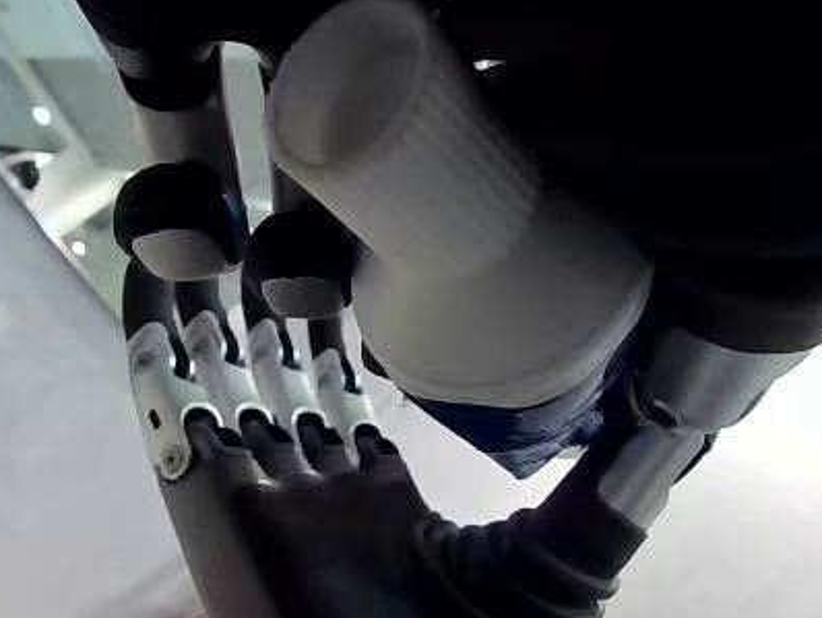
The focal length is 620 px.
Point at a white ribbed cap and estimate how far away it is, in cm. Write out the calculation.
Pixel: (381, 118)
Edge pixels: (309, 30), (484, 265)
Size in pixels = sqrt((484 - 309)^2 + (265 - 30)^2) = 293 px
True size ≈ 3.1 cm
Depth = focal length * true size / size in pixels = 620 * 3.1 / 293 = 6.6 cm
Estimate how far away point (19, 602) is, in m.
0.626
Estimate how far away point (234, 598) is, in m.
0.125
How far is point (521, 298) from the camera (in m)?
0.072
